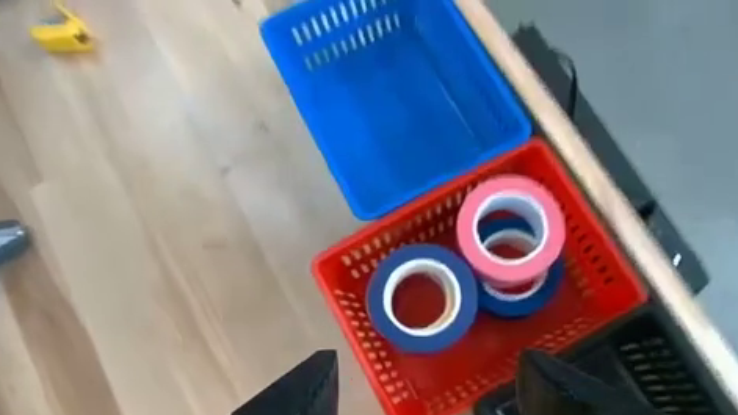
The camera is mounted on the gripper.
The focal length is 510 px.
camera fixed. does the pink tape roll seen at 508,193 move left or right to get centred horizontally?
left
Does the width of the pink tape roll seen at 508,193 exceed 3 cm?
yes
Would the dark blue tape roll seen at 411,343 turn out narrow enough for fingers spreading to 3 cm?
no
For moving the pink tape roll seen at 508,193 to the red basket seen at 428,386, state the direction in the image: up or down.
down
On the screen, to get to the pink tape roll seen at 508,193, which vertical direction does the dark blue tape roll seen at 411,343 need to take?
up
